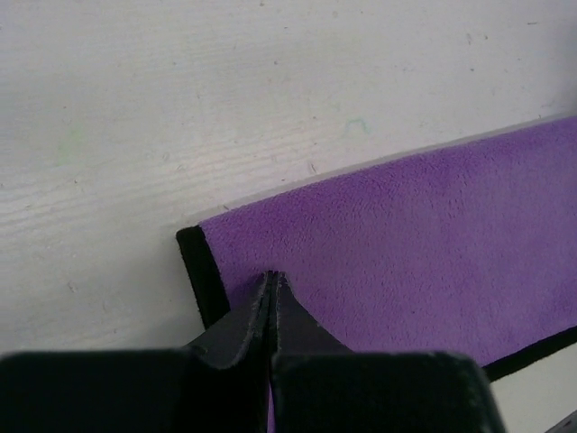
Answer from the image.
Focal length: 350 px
please estimate depth for the spot at 383,265
(Unit: millimetres) Digits only.
187

Give me the depth of the spot at 419,245. (Unit: millimetres) Digits only.
195

Does the spot at 348,266 lie farther from the camera than the spot at 518,219? (yes/no)
no

I'd like the distance from the camera to the spot at 177,173. (Unit: millimetres) Digits only.
162

